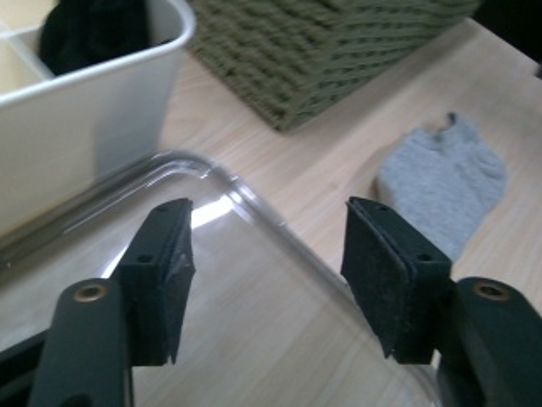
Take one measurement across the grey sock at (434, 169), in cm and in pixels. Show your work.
Real size ≈ 7.9 cm
Edges: (402, 143), (487, 213)
Size in pixels = √((487 - 402)² + (213 - 143)²) = 110 px
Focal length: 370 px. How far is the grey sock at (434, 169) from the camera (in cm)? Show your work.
Depth = focal length · real size / size in pixels = 370 · 7.9 / 110 = 26.6 cm
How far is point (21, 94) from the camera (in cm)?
11.3
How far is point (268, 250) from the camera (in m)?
0.196
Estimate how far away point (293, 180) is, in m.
0.230
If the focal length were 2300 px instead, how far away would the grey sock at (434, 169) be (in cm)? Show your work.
Depth = focal length · real size / size in pixels = 2300 · 7.9 / 110 = 165.2 cm
